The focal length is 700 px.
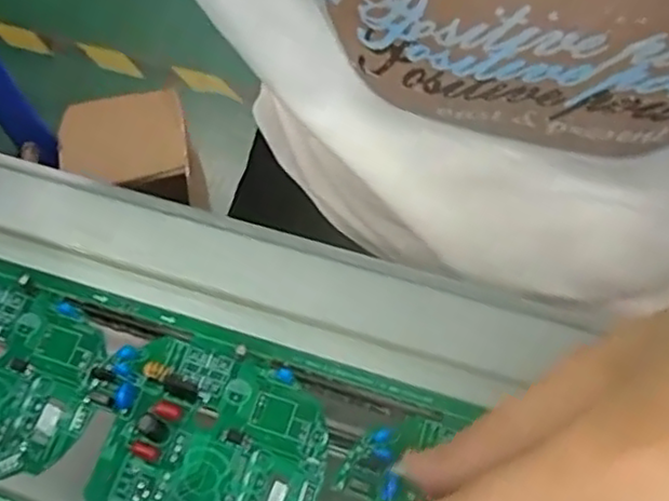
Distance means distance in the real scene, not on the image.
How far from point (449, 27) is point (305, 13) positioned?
6.3cm

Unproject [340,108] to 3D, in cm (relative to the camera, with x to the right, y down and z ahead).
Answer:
(0.2, -5.9, 31.2)

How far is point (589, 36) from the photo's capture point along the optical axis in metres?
0.236

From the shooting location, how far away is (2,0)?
4.654 feet

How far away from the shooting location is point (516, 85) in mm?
264

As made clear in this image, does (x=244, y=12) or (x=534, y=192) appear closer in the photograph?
(x=244, y=12)

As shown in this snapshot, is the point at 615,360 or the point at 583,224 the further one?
the point at 583,224

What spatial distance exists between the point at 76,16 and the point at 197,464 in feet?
4.940

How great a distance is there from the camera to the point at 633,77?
0.247m

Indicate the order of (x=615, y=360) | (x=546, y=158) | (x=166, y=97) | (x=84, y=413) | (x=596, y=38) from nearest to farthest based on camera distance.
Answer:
(x=615, y=360) < (x=596, y=38) < (x=84, y=413) < (x=546, y=158) < (x=166, y=97)

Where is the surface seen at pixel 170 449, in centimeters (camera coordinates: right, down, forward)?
(-6.4, 7.8, 26.2)

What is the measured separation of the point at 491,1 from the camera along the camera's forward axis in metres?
0.237

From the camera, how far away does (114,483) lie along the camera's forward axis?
253mm

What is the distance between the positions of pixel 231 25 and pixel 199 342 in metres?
0.129

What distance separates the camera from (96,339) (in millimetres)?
283

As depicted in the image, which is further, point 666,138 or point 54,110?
point 54,110

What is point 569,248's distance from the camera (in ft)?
1.108

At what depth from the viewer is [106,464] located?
256 mm

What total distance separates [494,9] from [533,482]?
0.154 meters

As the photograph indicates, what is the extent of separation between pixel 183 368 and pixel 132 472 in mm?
46

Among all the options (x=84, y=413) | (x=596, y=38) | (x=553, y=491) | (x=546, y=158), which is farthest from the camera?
(x=546, y=158)

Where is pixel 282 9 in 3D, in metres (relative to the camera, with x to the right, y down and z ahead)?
(-0.021, -0.092, 0.284)
